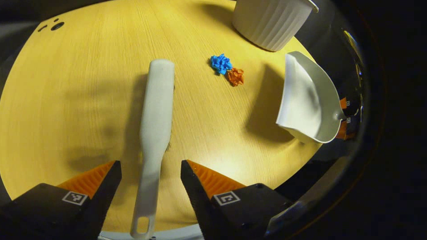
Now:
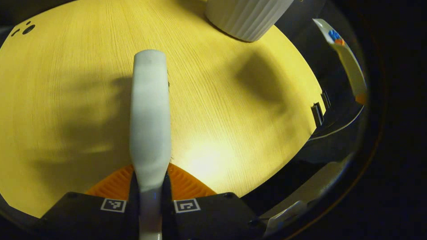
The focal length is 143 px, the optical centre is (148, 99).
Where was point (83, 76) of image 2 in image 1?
[121, 74]
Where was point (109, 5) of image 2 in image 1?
[141, 9]
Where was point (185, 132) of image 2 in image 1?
[219, 132]
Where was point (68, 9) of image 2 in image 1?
[99, 9]
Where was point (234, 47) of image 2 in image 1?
[260, 56]
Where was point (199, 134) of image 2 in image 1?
[231, 135]
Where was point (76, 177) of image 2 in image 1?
hidden
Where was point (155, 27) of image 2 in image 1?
[189, 33]
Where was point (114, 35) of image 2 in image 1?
[151, 38]
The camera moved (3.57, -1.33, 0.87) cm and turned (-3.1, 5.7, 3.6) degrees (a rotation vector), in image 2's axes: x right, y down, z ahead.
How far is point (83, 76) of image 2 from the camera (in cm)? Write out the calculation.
Match in image 1: (121, 74)
Lens distortion: too large to triangulate
Depth ~ 21.5 cm
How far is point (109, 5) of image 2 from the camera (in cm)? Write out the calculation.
Match in image 1: (141, 9)
Lens distortion: too large to triangulate
Depth ~ 29.7 cm
